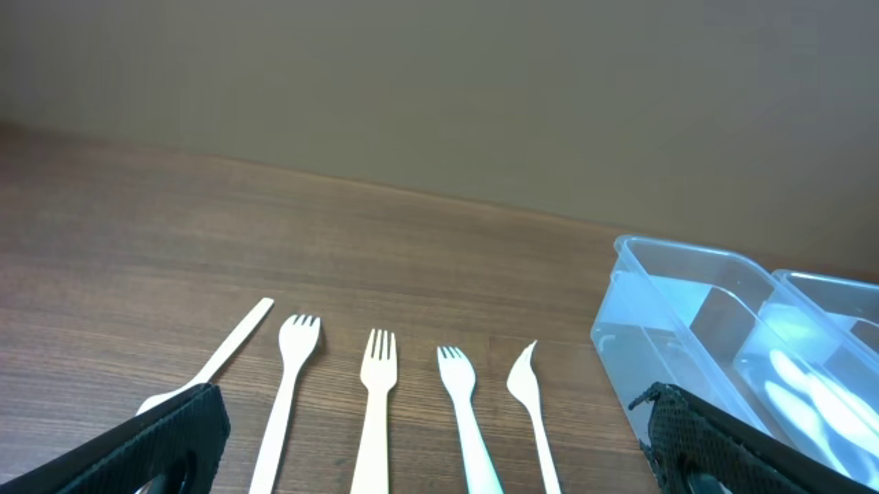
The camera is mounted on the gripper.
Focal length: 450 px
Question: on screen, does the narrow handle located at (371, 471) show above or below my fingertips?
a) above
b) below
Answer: b) below

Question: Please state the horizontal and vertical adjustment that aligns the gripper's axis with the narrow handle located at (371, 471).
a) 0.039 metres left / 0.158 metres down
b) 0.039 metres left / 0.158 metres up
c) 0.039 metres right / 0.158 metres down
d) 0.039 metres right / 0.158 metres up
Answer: a) 0.039 metres left / 0.158 metres down

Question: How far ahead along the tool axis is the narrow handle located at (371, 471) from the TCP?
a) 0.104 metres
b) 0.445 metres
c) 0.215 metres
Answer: a) 0.104 metres

